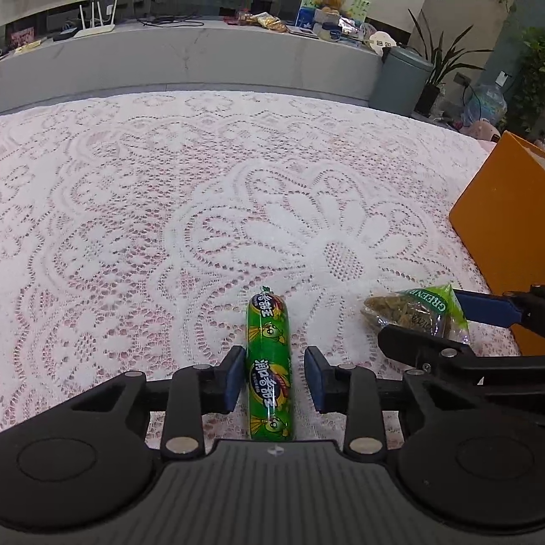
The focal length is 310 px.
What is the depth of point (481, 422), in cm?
5.7
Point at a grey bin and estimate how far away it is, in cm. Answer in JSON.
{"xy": [405, 72], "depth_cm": 122.2}
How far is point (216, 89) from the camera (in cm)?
130.0
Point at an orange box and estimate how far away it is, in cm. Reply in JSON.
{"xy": [528, 220], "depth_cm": 19.4}
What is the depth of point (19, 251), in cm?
17.4
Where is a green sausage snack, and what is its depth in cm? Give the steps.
Location: (268, 351)
Opposite edges: (246, 365), (290, 363)
Size in the image = √((290 − 246)² + (365 − 363)²) = 44 px
True size ≈ 2.0 cm
Depth = focal length × true size / size in the image = 310 × 2.0 / 44 = 14.1 cm
